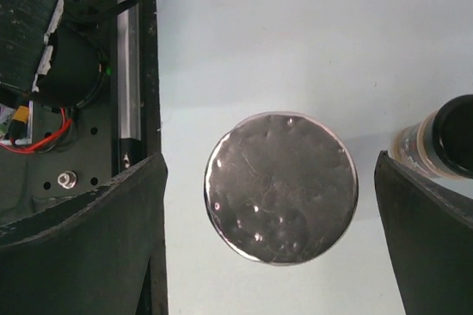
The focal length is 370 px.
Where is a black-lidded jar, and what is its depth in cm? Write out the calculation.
Position in the image: (463, 145)
Endpoints: (454, 178), (457, 97)
Size in pixels = √((457 - 454)² + (178 - 97)²) = 81 px
Physical size ≈ 3.9 cm
Distance from the camera = focal length × physical size / size in pixels = 370 × 3.9 / 81 = 17.8 cm
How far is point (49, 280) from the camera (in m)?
0.070
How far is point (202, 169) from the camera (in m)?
0.292
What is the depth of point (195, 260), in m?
0.281
